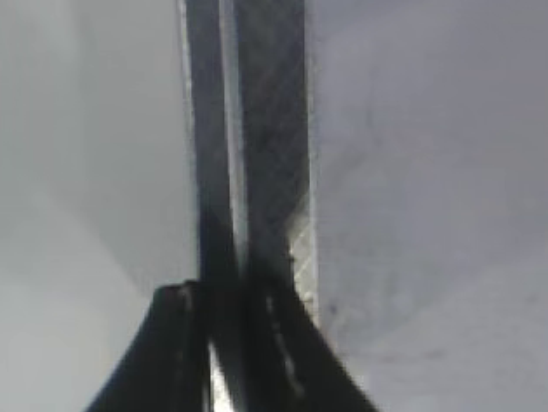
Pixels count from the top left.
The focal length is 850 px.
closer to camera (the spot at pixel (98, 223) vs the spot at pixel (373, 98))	the spot at pixel (373, 98)
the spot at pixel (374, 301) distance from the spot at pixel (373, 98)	35 millimetres
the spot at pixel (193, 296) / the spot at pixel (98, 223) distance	45 millimetres
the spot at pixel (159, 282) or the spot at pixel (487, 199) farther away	the spot at pixel (159, 282)
